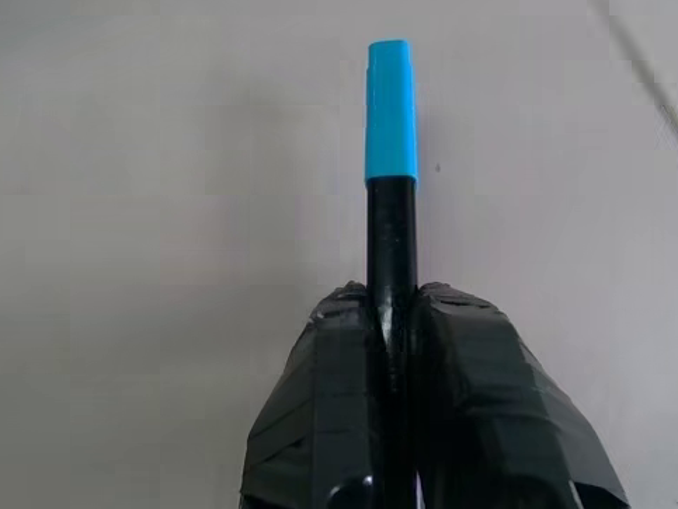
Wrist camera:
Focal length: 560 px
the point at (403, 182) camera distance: 10.1 centimeters.
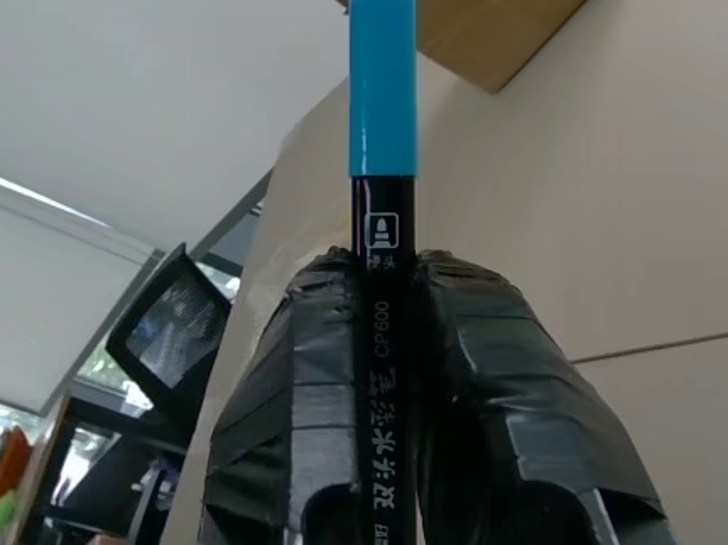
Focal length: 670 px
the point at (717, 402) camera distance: 23.7 centimeters.
